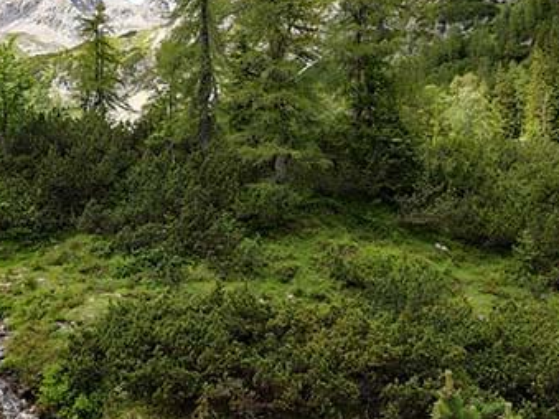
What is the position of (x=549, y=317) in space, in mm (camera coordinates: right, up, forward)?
(7000, -2717, 17179)

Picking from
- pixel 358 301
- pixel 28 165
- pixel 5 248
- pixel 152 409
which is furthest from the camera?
pixel 28 165

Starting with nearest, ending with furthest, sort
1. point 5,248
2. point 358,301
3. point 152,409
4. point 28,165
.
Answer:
1. point 152,409
2. point 358,301
3. point 5,248
4. point 28,165

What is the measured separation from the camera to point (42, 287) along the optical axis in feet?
64.4

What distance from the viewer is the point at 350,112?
2762 cm

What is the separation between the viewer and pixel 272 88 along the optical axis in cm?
2451

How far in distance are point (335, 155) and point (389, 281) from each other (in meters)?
10.3

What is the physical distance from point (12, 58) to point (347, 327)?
27.0 metres

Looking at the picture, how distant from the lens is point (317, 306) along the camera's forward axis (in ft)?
53.9

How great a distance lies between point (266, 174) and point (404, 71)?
744 centimetres

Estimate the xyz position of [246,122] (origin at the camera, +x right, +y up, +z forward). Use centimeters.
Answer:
(-132, 353, 2556)

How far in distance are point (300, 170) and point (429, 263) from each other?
692 centimetres

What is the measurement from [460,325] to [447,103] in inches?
2179

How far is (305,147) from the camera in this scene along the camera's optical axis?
2519cm

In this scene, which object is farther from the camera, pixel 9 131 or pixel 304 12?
pixel 9 131

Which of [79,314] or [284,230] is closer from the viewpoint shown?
[79,314]

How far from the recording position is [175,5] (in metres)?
26.4

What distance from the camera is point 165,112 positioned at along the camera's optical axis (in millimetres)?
29598

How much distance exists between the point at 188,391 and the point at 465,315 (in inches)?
268

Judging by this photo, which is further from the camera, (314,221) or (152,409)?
(314,221)

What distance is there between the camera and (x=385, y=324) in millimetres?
15501

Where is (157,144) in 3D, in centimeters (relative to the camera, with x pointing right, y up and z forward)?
(-531, 292, 2800)

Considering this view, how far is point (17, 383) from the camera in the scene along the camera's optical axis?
15.9m
